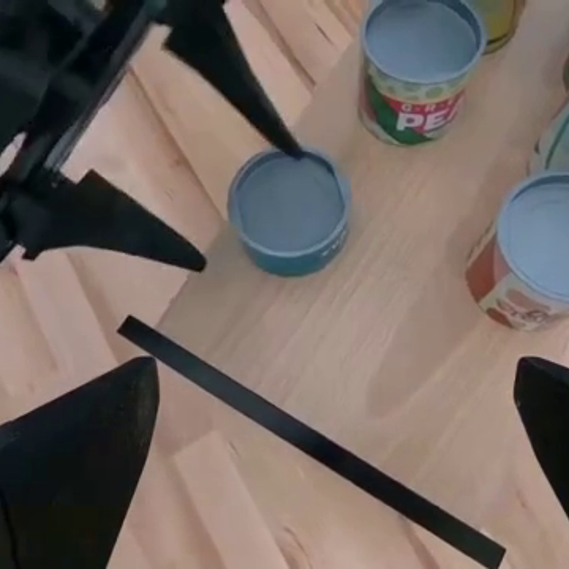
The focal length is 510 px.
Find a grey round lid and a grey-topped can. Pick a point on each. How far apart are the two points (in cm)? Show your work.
Grey round lid: at (421, 38), depth: about 27.1 cm
Grey-topped can: at (288, 199), depth: about 27.4 cm
Gap across the image: about 11.1 cm
Depth gap = 27.4 - 27.1 = 0.3 cm
Total distance = sqrt(gap across the image^2 + depth gap^2) = sqrt(11.1^2 + 0.3^2) = 11.1 cm
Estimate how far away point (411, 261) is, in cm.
28.7
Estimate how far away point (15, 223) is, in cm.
21.3
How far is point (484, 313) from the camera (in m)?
0.276
